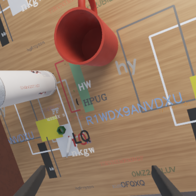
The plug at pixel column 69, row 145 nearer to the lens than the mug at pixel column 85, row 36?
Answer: no
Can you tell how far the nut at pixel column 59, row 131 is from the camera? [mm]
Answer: approximately 347 mm
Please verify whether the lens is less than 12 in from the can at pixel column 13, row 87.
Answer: yes
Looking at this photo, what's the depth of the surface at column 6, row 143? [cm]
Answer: approximately 140.1 cm
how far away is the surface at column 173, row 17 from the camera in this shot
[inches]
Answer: approximately 9.9 in
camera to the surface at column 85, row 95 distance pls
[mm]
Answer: approximately 320 mm
